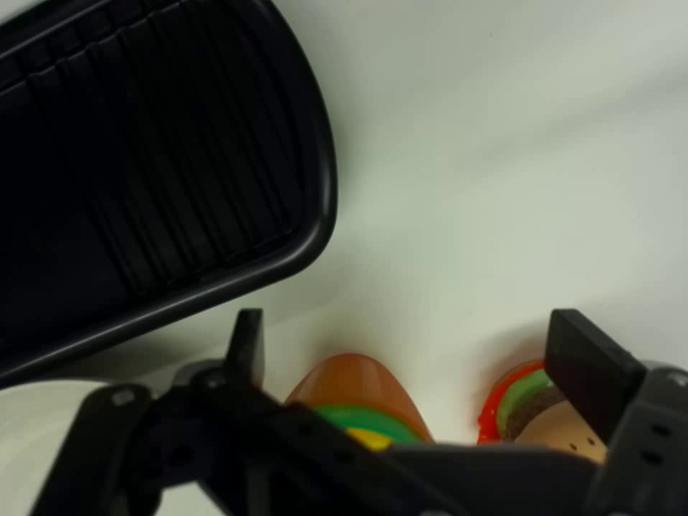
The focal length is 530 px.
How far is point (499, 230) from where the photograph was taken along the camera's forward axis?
0.850 ft

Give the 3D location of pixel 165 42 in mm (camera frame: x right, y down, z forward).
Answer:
(-84, -102, 242)

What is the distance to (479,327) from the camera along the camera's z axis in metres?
0.270

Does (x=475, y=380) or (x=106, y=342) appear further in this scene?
(x=475, y=380)

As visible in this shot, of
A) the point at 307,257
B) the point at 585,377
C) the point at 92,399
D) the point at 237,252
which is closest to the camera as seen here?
the point at 92,399

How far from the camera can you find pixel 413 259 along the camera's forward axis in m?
0.264

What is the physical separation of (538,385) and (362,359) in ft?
0.265

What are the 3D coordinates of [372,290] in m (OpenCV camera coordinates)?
(0.014, 0.016, 0.268)

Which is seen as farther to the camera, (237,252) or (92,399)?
(237,252)

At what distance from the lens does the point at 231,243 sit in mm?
264

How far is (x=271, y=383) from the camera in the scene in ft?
0.922

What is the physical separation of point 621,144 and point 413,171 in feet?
0.302

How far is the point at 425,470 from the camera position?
9.0cm

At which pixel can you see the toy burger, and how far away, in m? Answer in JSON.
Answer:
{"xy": [527, 408], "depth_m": 0.234}

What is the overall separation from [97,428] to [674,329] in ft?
0.877

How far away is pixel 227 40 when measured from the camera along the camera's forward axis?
241mm

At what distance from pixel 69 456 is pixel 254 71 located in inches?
7.81

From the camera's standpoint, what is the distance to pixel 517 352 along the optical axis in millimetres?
273
